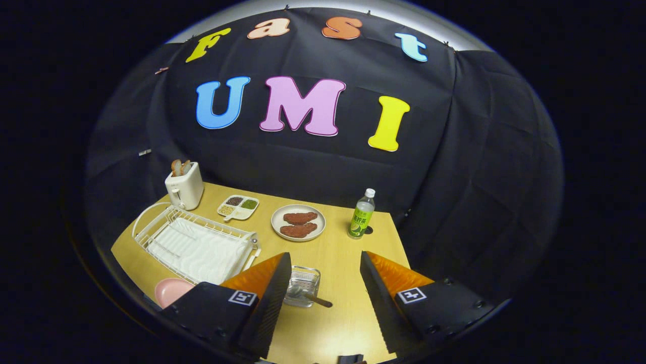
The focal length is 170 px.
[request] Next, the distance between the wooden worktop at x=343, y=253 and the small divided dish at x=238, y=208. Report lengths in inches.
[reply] Just about 18 inches.
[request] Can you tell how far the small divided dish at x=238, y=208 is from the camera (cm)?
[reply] That's 60 centimeters.
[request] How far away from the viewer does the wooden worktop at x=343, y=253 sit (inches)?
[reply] The wooden worktop at x=343, y=253 sits about 20 inches away.
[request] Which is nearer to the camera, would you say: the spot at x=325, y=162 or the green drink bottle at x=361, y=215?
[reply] The closer one is the green drink bottle at x=361, y=215.
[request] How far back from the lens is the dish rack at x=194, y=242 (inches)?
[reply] Its depth is about 15 inches.
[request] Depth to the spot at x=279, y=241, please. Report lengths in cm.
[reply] 50 centimeters or so.
